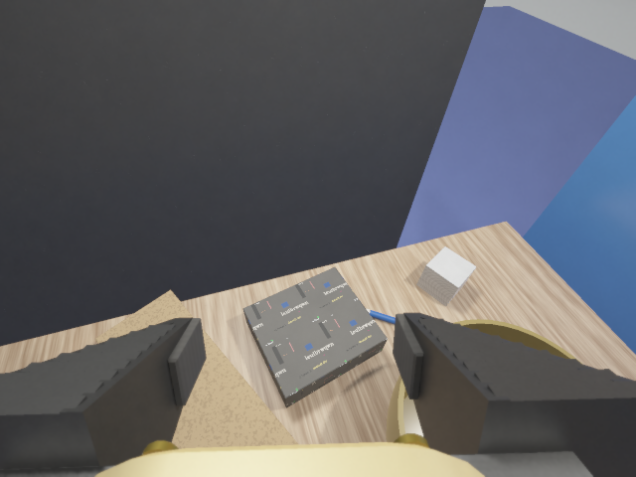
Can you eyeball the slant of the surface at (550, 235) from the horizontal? 90°.
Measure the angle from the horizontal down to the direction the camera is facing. 49°.
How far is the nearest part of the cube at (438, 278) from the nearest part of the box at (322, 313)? 10.5 cm.
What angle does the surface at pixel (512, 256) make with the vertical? 90°.
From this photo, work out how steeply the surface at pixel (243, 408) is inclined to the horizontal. 0°.
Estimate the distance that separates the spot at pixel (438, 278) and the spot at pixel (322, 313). 16.4 cm.
